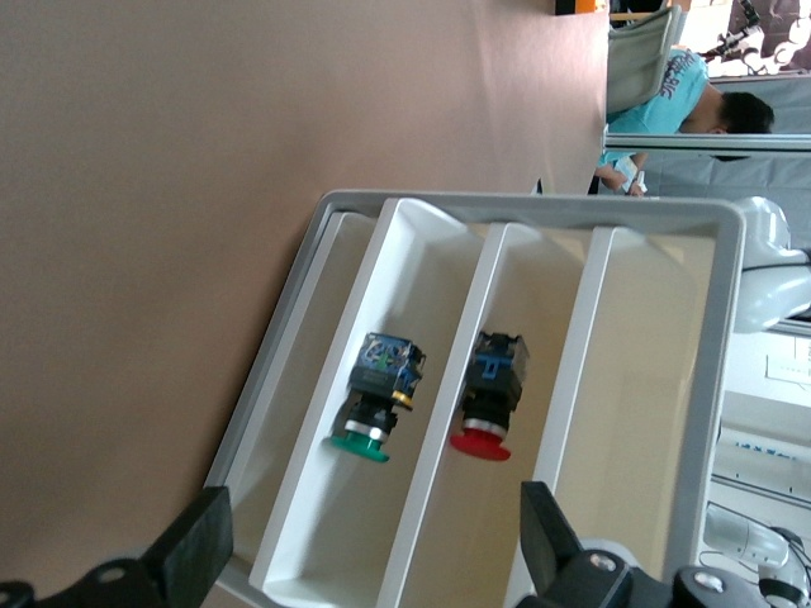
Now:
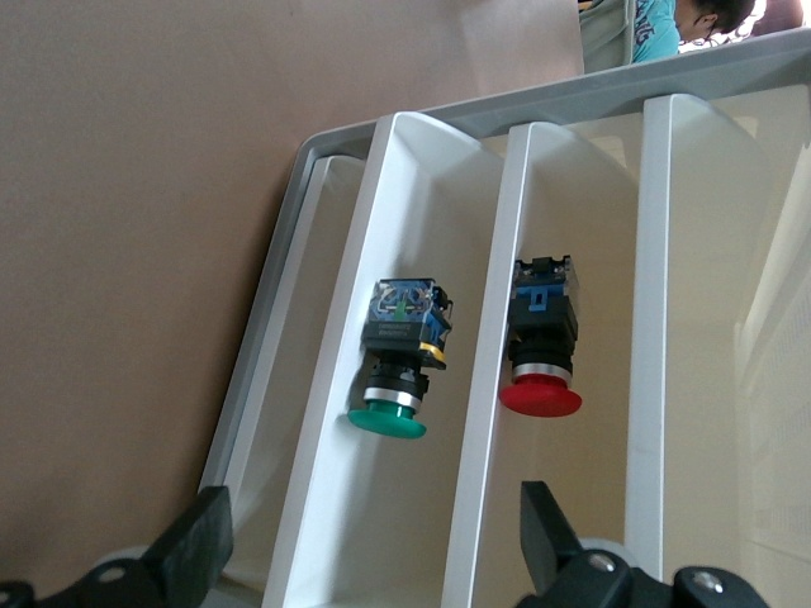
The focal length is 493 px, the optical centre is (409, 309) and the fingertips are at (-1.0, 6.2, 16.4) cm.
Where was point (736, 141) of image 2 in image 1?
[664, 263]
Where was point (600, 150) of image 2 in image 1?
[562, 247]
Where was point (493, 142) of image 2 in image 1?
[478, 227]
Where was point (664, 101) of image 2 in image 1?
[608, 232]
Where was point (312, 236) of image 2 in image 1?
[322, 277]
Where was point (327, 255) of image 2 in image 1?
[332, 295]
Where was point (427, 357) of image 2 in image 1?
[397, 403]
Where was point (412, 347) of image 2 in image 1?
[386, 394]
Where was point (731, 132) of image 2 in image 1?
[660, 257]
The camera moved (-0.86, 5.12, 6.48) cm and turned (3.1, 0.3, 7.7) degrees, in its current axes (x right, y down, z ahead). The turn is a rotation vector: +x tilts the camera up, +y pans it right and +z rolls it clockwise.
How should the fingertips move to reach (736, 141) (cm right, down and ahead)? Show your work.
In image 1: (664, 263)
Lens distortion: small
With the camera's turn undone = (664, 263) rotated by (-3.1, -0.3, -7.7) degrees = (653, 257)
Disparity in y = 257 - 141 = 116 px
Pixels from centre = 257 - 309 = -52 px
Depth = (focal length * move down - pixels from centre * move ahead) / disparity = (493 * 5.12 - (-52) * 6.48) / 116 = (2524.16 - (-336.96)) / 116 = 2861.12 / 116 = 24.7 cm
Right of the camera ≈ 16.6 cm
Down from the camera ≈ -8.6 cm
From the fingertips = (right, down, depth) - fingertips = (16.6, -8.6, 24.7) - (-1.0, 6.2, 16.4) = (17.6, -14.8, 8.3) cm
Would the fingertips close on that exact spot? no
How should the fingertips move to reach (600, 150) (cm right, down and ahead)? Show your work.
In image 1: (562, 247)
Lens distortion: small
With the camera's turn undone = (562, 247) rotated by (-3.1, -0.3, -7.7) degrees = (550, 254)
Disparity in y = 254 - 150 = 104 px
Pixels from centre = 254 - 309 = -55 px
Depth = (focal length * move down - pixels from centre * move ahead) / disparity = (493 * 5.12 - (-55) * 6.48) / 104 = (2524.16 - (-356.4)) / 104 = 2880.56 / 104 = 27.7 cm
Right of the camera = (x - centre x) * depth / focal length = (600 - 409) * 27.7 / 493 = 10.7 cm
Down from the camera = (y - centre y) * depth / focal length = (150 - 309) * 27.7 / 493 = -8.9 cm
From the fingertips = (right, down, depth) - fingertips = (10.7, -8.9, 27.7) - (-1.0, 6.2, 16.4) = (11.7, -15.1, 11.3) cm
Would the fingertips close on that exact spot? no
